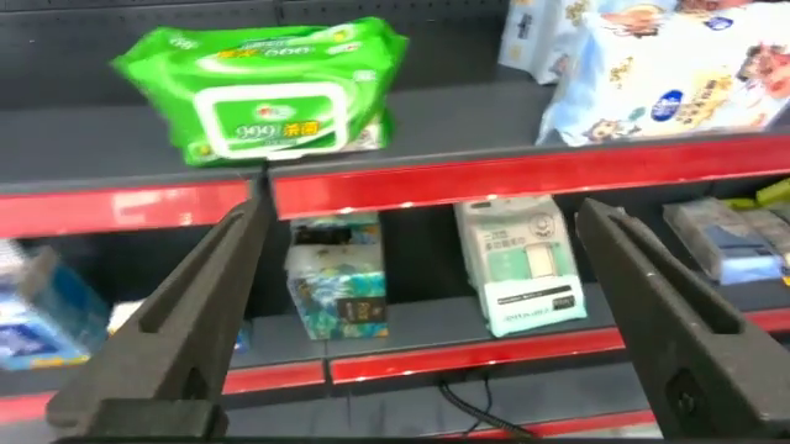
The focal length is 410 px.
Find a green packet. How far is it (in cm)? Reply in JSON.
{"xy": [264, 93], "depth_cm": 31.6}
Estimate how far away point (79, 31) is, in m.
0.51
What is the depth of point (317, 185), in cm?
37.6
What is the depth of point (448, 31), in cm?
56.0
